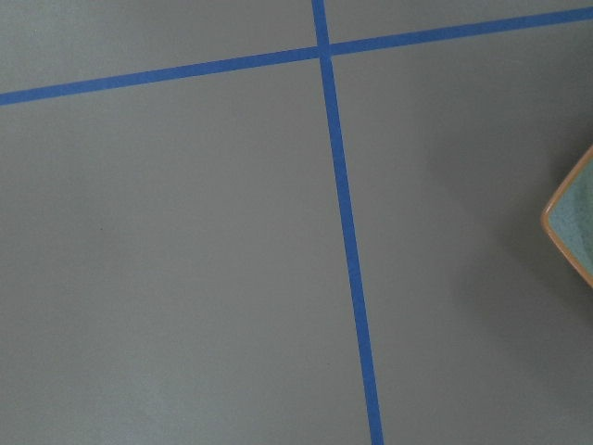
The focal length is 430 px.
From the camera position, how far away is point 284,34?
36.1 cm

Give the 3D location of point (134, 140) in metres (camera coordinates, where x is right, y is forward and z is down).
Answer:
(-0.137, 0.365, -0.071)

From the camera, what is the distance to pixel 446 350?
1.166 ft

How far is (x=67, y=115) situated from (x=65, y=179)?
0.055 metres

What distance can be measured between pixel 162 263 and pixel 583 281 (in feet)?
1.144

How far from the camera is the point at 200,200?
1.191ft

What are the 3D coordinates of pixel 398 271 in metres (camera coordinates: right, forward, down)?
(0.085, 0.357, 0.039)

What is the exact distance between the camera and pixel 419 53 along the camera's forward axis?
357 millimetres

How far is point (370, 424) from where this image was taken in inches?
14.09

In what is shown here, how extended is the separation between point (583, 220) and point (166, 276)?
1.053 ft

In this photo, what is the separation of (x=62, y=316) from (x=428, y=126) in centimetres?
34.9

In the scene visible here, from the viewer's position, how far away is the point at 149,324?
36.5 centimetres

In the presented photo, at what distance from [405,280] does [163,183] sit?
0.219 m

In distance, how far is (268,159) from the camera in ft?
1.184

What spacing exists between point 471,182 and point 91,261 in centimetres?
32.6

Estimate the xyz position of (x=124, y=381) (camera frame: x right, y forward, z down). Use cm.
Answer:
(-14.6, 36.6, 13.4)

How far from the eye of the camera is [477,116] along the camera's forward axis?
35.5 cm

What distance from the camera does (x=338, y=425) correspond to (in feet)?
1.177
